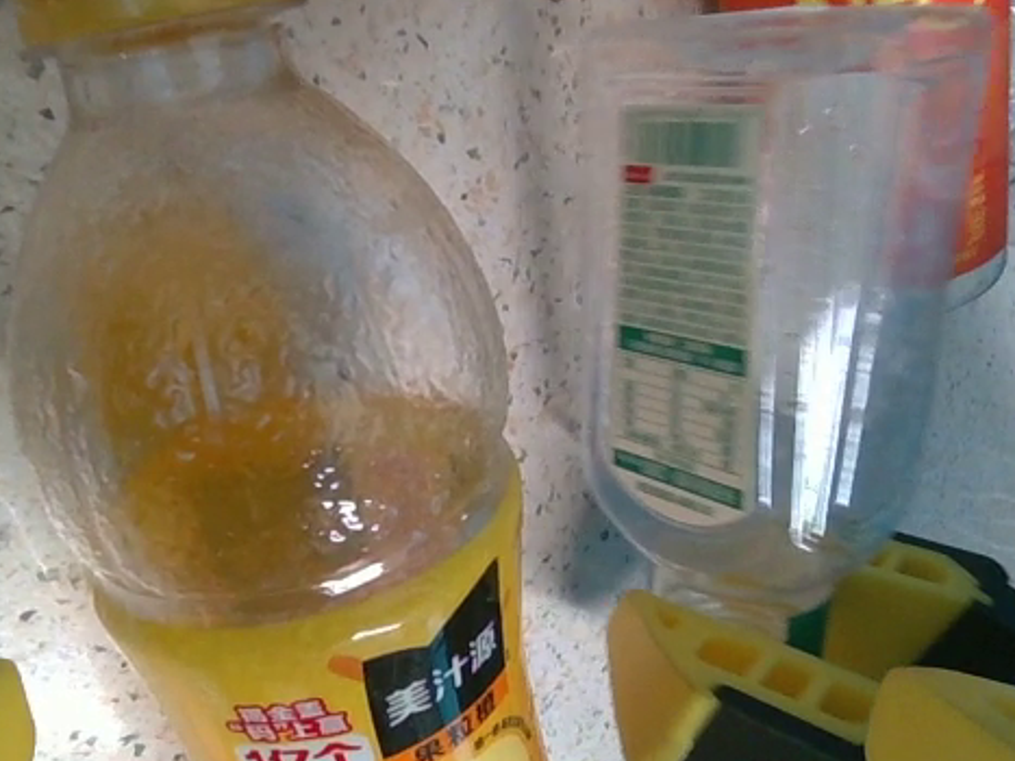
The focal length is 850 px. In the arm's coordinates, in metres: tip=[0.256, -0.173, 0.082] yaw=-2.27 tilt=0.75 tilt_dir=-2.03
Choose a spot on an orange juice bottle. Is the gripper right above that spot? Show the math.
Orange juice bottle: pixel (283, 442)
Going straight down, the gripper lands at: (389, 666)
Gap right in the image ≈ -0.008 m
Gap up in the image ≈ 0.028 m
Image right, in the arm's axes = (cos(yaw), sin(yaw)) = (cos(-2.27), sin(-2.27)) = (-0.644, -0.765)
Image up, in the arm's axes = (-sin(yaw), cos(yaw)) = (0.765, -0.644)
Move = gap right × image right + gap up × image up = -0.008 × (-0.644, -0.765) + 0.028 × (0.765, -0.644) = (0.027, -0.012) m
Goal = tip + move = (0.256, -0.173) + (0.027, -0.012) = (0.283, -0.185) m
Distance to move = √(0.027² + (-0.012)²) = 0.030 m
Lined up (within 0.02 m)? 0.030 ≥ 0.02, so no
